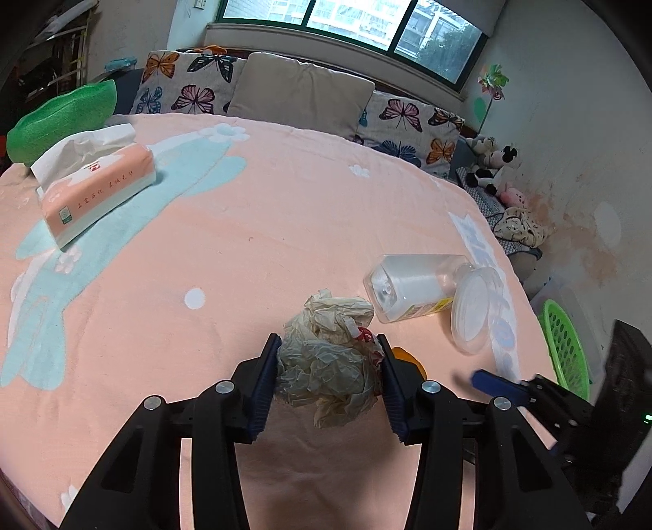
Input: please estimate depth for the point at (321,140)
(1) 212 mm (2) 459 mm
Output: (2)
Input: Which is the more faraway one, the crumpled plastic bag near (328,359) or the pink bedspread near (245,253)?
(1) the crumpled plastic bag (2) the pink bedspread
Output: (2)
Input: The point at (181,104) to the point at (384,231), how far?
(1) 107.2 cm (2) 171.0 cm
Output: (1)
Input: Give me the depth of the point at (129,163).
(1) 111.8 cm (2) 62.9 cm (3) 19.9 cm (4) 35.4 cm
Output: (3)
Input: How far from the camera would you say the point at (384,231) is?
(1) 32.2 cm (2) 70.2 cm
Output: (1)
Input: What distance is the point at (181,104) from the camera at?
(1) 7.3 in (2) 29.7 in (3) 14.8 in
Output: (2)
